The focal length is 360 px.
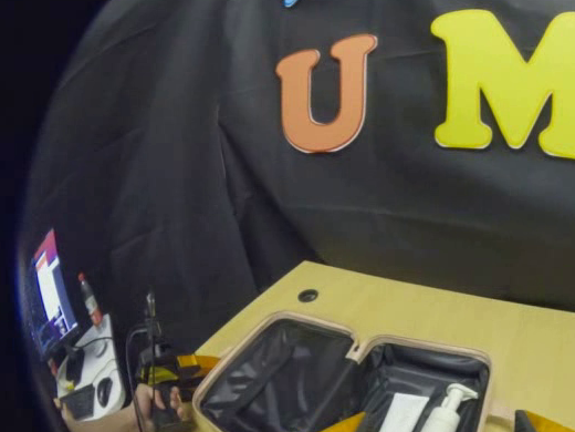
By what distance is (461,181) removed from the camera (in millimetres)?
637

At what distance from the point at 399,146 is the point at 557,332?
0.564m

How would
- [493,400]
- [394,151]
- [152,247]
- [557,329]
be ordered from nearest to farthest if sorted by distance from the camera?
[493,400] → [557,329] → [394,151] → [152,247]

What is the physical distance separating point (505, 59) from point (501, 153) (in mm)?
216

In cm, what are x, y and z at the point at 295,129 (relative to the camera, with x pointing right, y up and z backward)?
(0.7, 26.7, -94.6)

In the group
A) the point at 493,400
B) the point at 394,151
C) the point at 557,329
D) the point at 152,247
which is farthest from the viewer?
the point at 152,247

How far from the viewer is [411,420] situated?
403 millimetres

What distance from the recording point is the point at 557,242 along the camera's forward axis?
0.515 m

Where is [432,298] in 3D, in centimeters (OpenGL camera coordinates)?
(33.0, -21.7, -73.0)

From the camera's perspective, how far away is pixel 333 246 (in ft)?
3.217

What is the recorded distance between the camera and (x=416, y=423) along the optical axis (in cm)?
39.8

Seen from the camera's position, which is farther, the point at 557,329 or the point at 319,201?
the point at 319,201

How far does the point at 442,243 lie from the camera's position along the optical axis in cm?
71.7

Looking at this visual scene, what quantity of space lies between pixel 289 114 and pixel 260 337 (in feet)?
2.114

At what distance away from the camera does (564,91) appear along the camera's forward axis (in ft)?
1.421

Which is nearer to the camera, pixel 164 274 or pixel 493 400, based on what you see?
pixel 493 400

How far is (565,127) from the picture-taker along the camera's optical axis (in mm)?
450

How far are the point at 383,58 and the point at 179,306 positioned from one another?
3.042 feet

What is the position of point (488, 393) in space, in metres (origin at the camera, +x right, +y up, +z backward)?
(0.258, -0.282, -0.364)

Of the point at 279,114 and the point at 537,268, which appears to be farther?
the point at 279,114

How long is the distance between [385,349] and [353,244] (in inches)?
16.01

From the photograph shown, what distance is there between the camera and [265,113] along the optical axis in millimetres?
1006

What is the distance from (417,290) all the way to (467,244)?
191 millimetres
